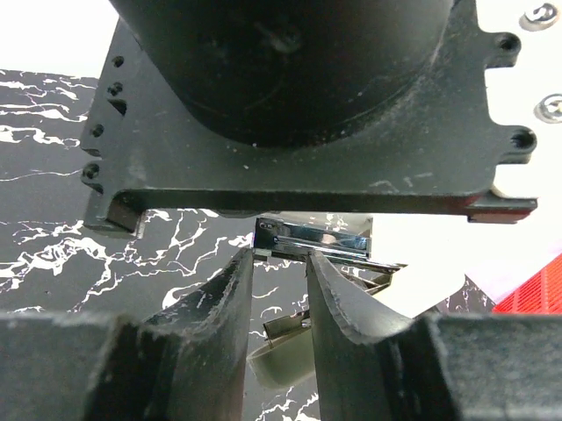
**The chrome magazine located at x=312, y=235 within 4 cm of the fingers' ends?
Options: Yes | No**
Yes

